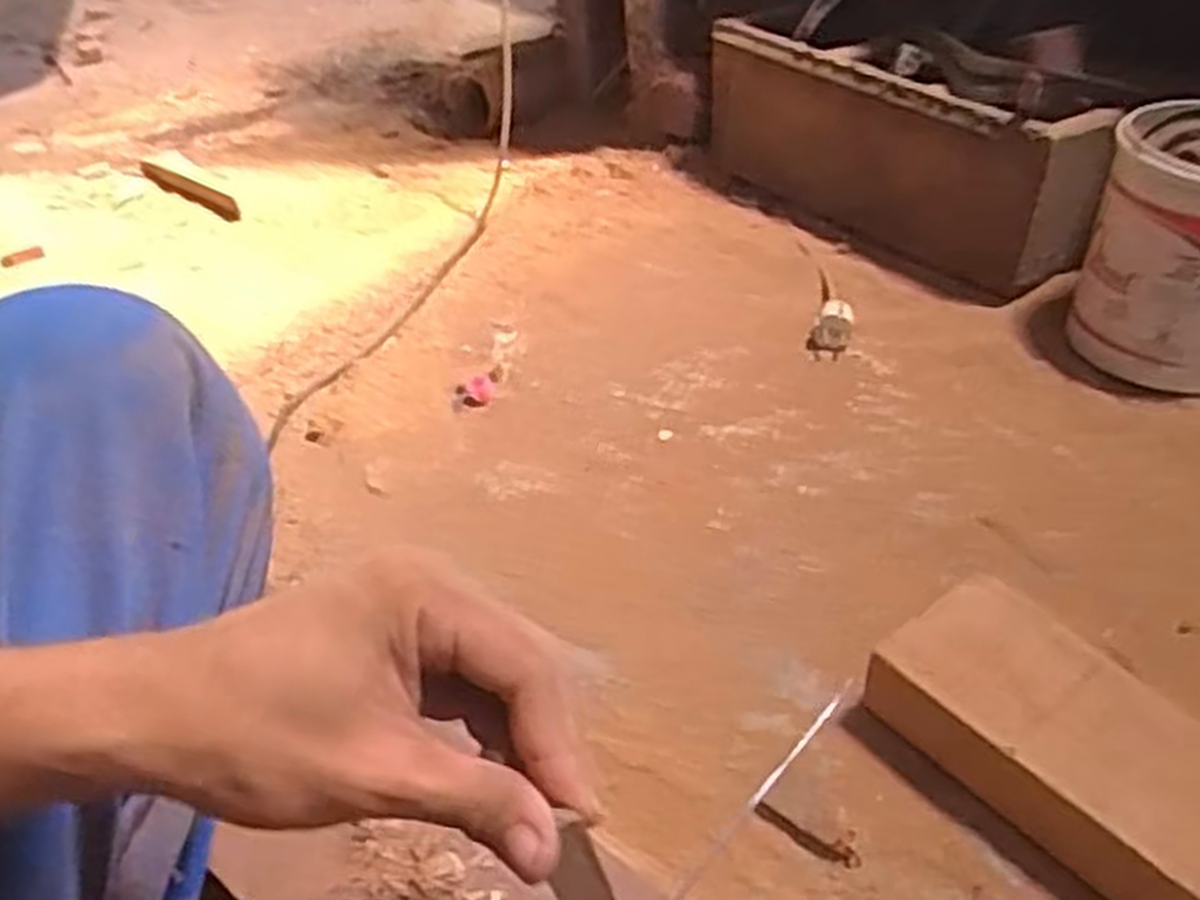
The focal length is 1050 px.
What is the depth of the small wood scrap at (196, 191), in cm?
138.8
